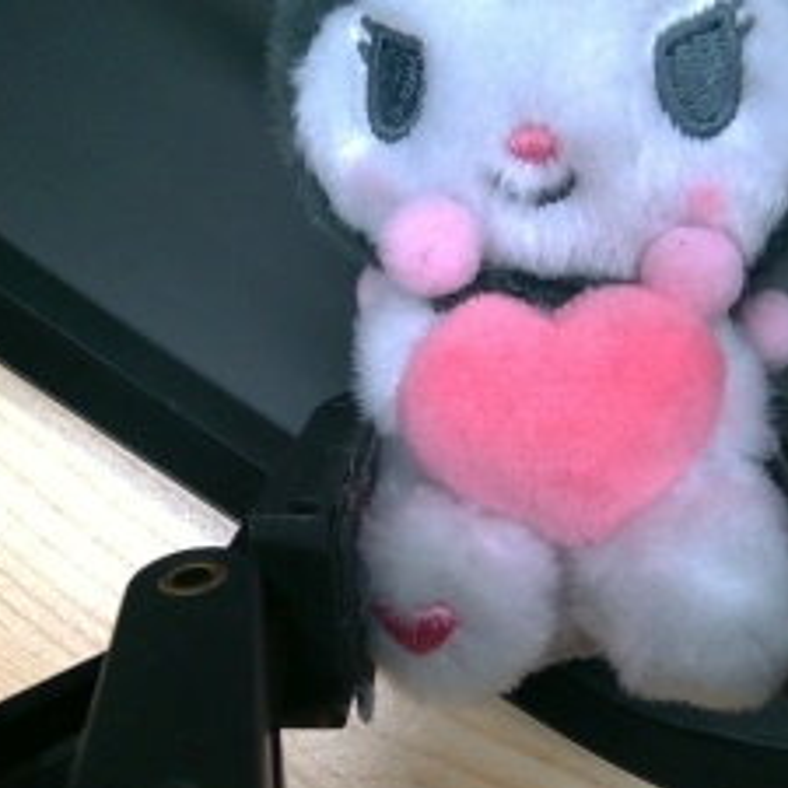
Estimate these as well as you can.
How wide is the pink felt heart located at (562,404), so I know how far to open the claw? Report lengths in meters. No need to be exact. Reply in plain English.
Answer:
The pink felt heart located at (562,404) has a width of 0.02 metres.
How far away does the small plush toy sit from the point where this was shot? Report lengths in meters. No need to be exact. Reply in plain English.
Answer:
The picture puts the small plush toy at a depth of 0.06 metres.
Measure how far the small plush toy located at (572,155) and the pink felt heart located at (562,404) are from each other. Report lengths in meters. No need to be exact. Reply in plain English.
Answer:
Taking depth into account, the small plush toy located at (572,155) and the pink felt heart located at (562,404) are 0.02 metres apart.
